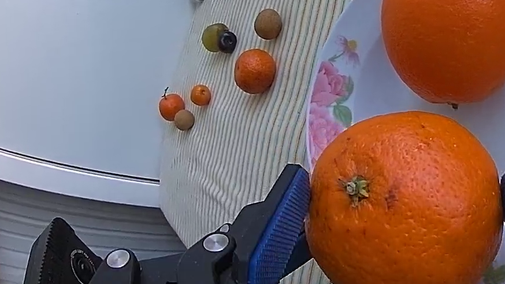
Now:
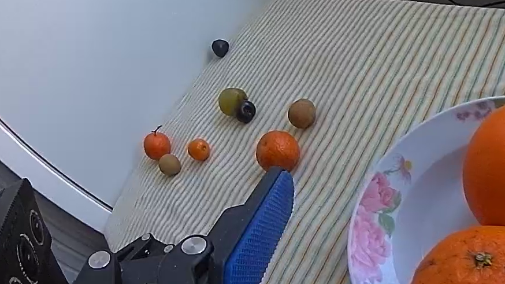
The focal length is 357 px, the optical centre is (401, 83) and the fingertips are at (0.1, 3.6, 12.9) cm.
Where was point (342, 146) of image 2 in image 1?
[307, 42]
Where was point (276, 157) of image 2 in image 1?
[249, 77]
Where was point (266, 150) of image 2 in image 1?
[240, 73]
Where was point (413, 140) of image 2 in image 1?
[352, 16]
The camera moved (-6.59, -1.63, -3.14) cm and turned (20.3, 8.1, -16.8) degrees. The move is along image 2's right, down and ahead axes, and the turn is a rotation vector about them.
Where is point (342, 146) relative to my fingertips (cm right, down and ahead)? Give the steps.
In image 1: (307, 42)
Lens distortion: small
Without the rotation = (307, 42) rotated by (-20.3, -8.1, 16.8) degrees = (248, 135)
Shift in x = 248 - 342 = -94 px
Pixels from centre = 248 - 401 = -153 px
Depth = (focal length * move right - pixels from centre * move ahead) / shift = (357 * (-6.59) - (-153) * (-3.14)) / (-94) = (-2352.63 - 480.42) / (-94) = -2833.05 / (-94) = 30.1 cm
Right of the camera: about -5.1 cm
Down from the camera: about 5.4 cm
Offset = (right, down, depth) - fingertips = (-5.1, 5.4, 30.1) - (0.1, 3.6, 12.9) = (-5.2, 1.8, 17.2) cm
Between the fingers? no
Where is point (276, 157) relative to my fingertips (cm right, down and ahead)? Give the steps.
In image 1: (249, 77)
Lens distortion: small
Without the rotation = (249, 77) rotated by (-20.3, -8.1, 16.8) degrees = (168, 152)
Shift in x = 168 - 276 = -108 px
Pixels from centre = 168 - 401 = -233 px
Depth = (focal length * move right - pixels from centre * move ahead) / shift = (357 * (-6.59) - (-233) * (-3.14)) / (-108) = (-2352.63 - 731.62) / (-108) = -3084.25 / (-108) = 28.6 cm
Right of the camera: about -10.6 cm
Down from the camera: about 6.2 cm
Offset = (right, down, depth) - fingertips = (-10.6, 6.2, 28.6) - (0.1, 3.6, 12.9) = (-10.7, 2.6, 15.7) cm
Between the fingers? no
